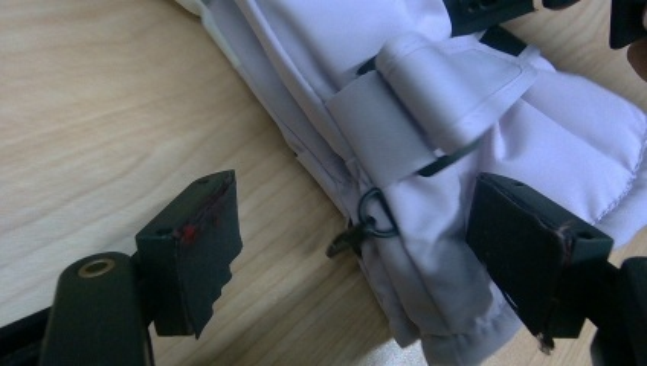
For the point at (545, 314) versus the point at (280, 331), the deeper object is the point at (280, 331).
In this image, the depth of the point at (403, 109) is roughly 3 inches.
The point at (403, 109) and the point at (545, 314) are 2 inches apart.
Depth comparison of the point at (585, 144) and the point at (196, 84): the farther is the point at (196, 84).
